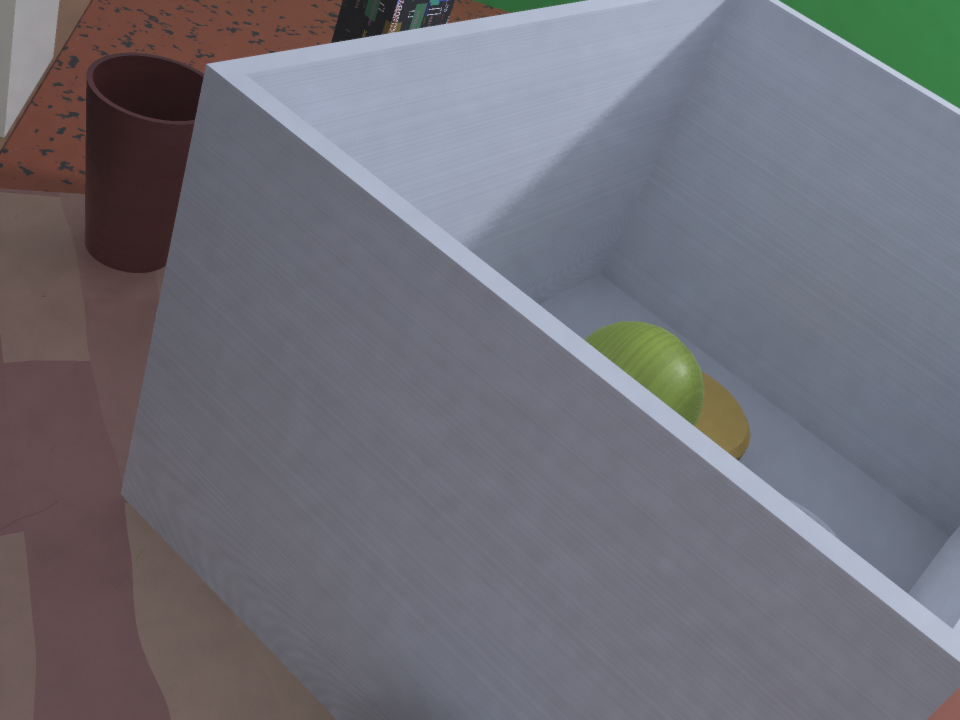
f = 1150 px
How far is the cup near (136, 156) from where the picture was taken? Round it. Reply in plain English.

It's roughly 0.59 meters from the lens.

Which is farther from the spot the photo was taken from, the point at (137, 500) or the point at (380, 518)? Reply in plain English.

That's the point at (137, 500).

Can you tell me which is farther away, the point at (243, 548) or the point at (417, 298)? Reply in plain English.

Probably the point at (243, 548).

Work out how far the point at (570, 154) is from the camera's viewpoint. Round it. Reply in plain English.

Maybe 0.64 meters.

